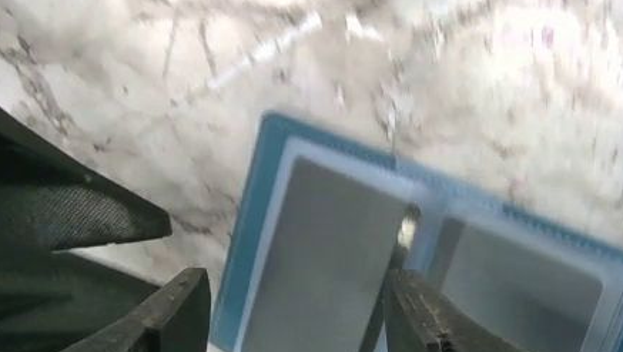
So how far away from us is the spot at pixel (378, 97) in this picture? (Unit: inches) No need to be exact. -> 9 inches.
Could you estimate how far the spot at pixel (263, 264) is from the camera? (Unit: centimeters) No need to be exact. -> 24 centimeters.
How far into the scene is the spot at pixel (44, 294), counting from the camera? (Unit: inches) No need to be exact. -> 7 inches.
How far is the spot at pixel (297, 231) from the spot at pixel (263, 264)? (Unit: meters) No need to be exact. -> 0.02 meters.
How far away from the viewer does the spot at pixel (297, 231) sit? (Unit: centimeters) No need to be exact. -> 23 centimeters.
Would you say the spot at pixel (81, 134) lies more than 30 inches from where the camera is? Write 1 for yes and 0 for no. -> 0
